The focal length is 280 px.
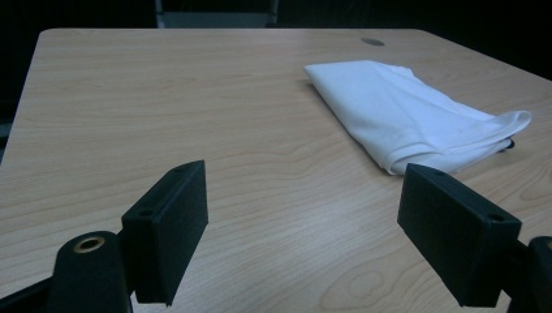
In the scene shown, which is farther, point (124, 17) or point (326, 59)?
point (124, 17)

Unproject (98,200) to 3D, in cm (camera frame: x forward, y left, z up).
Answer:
(18.3, 11.6, -2.8)

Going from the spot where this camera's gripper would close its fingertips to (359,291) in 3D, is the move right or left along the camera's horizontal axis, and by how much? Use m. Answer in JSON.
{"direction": "right", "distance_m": 0.038}

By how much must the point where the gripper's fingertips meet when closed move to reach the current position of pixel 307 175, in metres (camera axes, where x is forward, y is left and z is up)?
(0.115, -0.016, -0.007)

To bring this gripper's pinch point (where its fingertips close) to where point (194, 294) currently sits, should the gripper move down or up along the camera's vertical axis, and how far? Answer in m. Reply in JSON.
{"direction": "down", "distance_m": 0.063}

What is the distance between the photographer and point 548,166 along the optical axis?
28.9cm

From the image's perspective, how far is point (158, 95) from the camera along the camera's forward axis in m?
0.293

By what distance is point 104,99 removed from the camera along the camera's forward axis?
0.275 metres

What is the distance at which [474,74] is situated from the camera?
496 millimetres

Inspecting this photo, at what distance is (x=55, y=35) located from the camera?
0.380 m

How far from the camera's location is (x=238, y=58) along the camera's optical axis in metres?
0.405

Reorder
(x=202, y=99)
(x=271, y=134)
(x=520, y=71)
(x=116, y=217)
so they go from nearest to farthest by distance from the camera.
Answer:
(x=116, y=217) → (x=271, y=134) → (x=202, y=99) → (x=520, y=71)

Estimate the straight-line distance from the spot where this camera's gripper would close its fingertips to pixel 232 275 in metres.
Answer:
0.079

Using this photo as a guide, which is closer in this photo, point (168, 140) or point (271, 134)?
point (168, 140)

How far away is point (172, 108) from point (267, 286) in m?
0.197

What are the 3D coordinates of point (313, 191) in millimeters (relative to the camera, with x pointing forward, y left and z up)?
(215, -28, -26)

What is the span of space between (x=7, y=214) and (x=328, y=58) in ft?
1.399

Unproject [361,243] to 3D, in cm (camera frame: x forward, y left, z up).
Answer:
(18.4, -5.5, -5.6)

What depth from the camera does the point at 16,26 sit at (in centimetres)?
106.1

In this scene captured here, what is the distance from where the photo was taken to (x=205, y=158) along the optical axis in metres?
0.228

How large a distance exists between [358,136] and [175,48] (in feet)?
0.956

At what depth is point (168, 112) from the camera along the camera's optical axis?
27.2 centimetres

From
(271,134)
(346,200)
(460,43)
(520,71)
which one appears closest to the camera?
(346,200)

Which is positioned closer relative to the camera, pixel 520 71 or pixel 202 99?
pixel 202 99

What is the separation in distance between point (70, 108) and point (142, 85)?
0.074 metres

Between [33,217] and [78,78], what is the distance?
19.0cm

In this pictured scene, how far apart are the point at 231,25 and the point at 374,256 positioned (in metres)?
1.985
